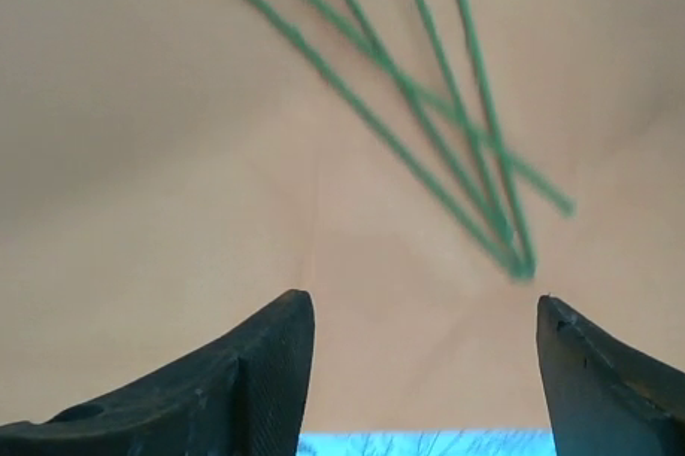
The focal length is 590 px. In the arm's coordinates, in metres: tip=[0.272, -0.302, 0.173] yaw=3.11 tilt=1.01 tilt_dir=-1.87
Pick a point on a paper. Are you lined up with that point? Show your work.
Paper: pixel (160, 172)
Where the gripper would land if lowered vertically: (305, 293)
Gap right in the image ≈ -0.070 m
Gap up in the image ≈ 0.056 m
Image right, in the arm's axes = (cos(yaw), sin(yaw)) = (cos(3.11), sin(3.11)) = (-1.000, 0.032)
Image up, in the arm's axes = (-sin(yaw), cos(yaw)) = (-0.032, -1.000)
Move = gap right · image right + gap up · image up = -0.070 · (-1.000, 0.032) + 0.056 · (-0.032, -1.000) = (0.068, -0.058) m
New position = tip + move = (0.272, -0.302) + (0.068, -0.058) = (0.340, -0.360) m
Length of the move = √(0.068² + (-0.058)²) = 0.089 m
Lined up (within 0.02 m)? 0.089 ≥ 0.02, so no
